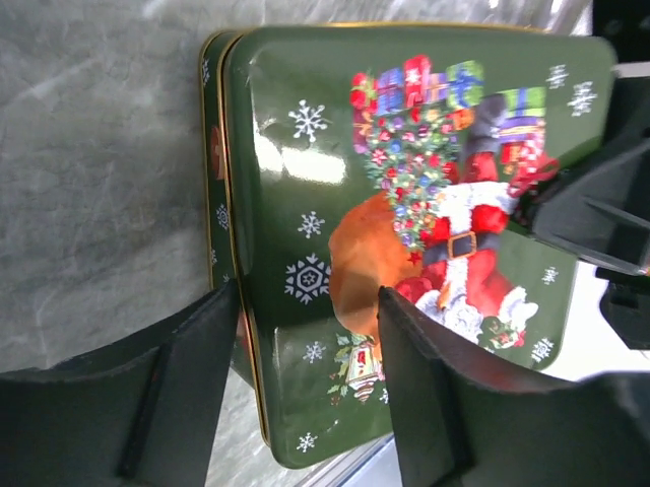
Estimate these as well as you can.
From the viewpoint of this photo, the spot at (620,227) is 191mm away.
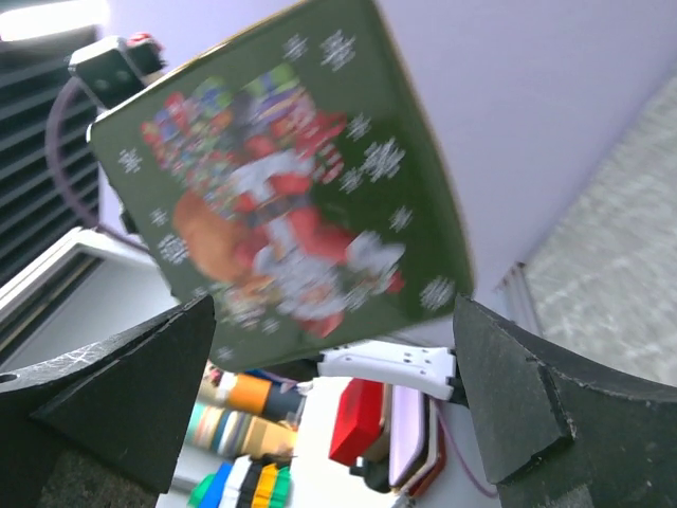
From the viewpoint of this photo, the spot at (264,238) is 223mm away.
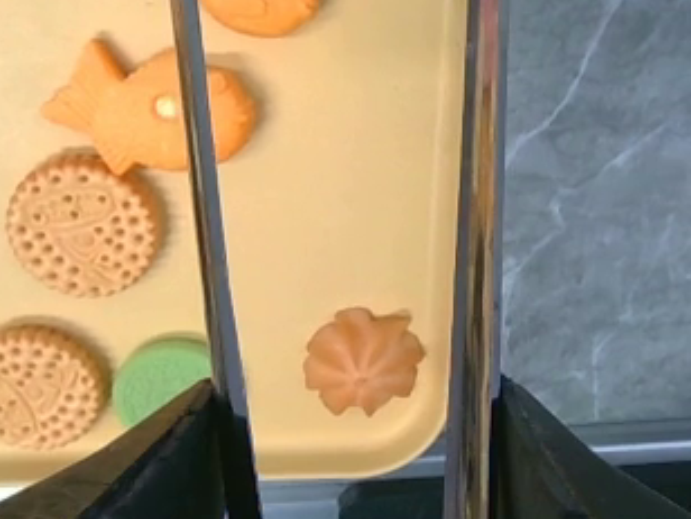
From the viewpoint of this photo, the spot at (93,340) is 317mm away.
